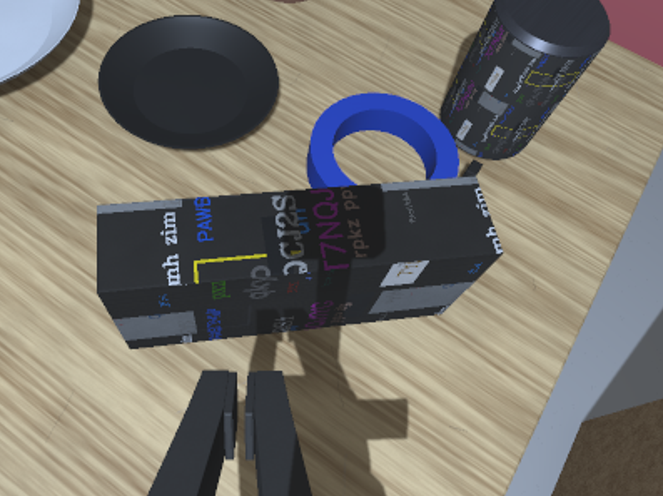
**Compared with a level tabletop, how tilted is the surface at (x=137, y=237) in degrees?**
0°

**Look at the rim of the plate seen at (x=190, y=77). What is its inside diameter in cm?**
13 cm

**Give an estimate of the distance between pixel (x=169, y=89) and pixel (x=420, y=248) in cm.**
25 cm

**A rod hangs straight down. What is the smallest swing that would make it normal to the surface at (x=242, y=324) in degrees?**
90°

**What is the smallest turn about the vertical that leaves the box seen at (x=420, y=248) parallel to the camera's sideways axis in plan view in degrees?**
11°

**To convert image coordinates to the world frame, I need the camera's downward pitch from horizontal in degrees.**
61°

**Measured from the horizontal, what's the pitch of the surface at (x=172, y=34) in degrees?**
29°

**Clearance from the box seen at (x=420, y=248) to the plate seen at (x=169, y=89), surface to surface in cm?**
9 cm

